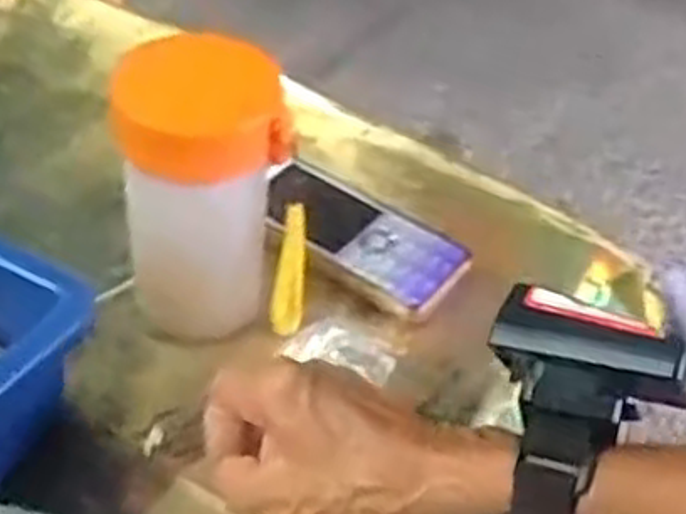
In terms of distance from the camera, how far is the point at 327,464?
402mm

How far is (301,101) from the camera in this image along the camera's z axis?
633 millimetres

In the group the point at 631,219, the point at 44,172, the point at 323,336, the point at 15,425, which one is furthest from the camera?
the point at 631,219

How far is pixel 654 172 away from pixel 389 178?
39.97 inches

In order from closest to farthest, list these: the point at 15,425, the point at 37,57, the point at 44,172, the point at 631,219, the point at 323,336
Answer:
the point at 15,425, the point at 323,336, the point at 44,172, the point at 37,57, the point at 631,219

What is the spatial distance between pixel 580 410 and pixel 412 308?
0.17 metres

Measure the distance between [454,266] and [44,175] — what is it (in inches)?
9.18

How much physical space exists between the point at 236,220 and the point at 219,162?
47 millimetres

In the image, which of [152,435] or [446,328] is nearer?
[152,435]

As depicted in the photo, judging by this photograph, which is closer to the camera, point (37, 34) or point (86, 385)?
point (86, 385)

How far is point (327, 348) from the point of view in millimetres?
506

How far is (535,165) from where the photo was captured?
1.55 metres

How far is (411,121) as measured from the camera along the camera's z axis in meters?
1.61

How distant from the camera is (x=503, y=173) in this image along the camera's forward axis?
1.57 metres

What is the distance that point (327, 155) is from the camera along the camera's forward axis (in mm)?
630

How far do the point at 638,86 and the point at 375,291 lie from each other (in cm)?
128.7

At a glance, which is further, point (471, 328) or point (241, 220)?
point (471, 328)

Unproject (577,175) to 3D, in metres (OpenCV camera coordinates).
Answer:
(0.330, -0.115, 1.543)

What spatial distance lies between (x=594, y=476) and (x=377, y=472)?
0.08m

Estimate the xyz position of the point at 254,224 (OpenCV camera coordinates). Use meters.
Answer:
(-0.039, -0.014, 0.485)

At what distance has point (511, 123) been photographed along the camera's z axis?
1.62 m

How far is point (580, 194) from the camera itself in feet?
5.05

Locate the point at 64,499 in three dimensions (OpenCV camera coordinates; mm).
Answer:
(-111, 97, 444)
